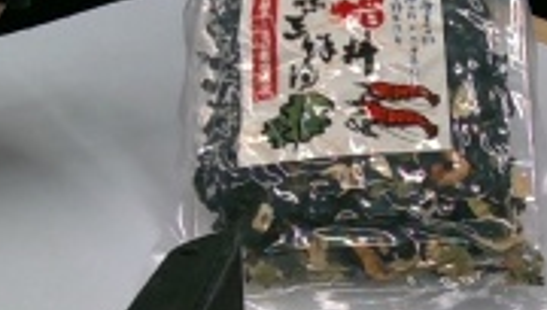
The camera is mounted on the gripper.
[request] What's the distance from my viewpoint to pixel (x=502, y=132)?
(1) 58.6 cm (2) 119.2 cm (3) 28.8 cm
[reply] (3) 28.8 cm
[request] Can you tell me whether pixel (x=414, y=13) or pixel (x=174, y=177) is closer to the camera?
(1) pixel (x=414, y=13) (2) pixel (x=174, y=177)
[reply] (1) pixel (x=414, y=13)
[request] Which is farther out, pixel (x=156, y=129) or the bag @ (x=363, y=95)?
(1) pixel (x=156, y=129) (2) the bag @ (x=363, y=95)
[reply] (1) pixel (x=156, y=129)
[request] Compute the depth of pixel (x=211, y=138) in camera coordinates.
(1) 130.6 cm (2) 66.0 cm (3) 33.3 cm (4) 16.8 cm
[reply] (3) 33.3 cm
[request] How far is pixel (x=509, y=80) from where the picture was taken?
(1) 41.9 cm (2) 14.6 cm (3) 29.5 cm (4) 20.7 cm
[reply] (3) 29.5 cm
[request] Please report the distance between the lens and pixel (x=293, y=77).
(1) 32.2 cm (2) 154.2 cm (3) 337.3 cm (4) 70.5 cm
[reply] (1) 32.2 cm
